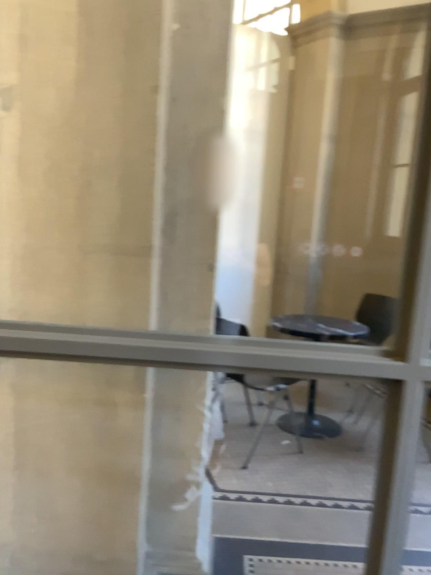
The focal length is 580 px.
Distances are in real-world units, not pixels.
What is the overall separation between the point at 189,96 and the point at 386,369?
40.5 inches

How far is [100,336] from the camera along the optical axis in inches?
50.7

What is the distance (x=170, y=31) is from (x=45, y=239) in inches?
27.0

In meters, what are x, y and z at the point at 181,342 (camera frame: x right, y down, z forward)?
(-0.08, 0.12, 1.29)

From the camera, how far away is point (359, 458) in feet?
11.4

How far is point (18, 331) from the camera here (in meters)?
1.29

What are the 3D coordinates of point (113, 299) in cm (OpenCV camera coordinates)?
(-30, 3, 169)

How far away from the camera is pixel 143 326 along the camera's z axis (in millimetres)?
1701

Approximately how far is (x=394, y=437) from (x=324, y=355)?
0.79ft

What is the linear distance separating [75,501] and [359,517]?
160cm

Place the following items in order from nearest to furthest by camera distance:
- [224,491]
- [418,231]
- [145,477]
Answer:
[418,231], [145,477], [224,491]

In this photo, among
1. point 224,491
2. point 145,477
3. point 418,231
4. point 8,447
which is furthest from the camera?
point 224,491

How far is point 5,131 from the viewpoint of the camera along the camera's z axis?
1.63 metres

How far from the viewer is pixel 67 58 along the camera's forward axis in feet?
5.24

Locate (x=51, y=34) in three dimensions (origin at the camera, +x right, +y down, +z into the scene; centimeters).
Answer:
(-44, -68, 159)

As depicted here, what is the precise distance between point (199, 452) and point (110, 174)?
947mm

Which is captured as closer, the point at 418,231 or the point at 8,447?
the point at 418,231

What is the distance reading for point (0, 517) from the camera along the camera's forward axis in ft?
5.89

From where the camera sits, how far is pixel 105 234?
1668 millimetres

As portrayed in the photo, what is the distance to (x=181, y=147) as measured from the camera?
1809 millimetres

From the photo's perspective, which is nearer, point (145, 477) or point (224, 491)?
point (145, 477)

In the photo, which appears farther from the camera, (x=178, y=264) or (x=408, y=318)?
(x=178, y=264)

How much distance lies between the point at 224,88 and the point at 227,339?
2.83 feet
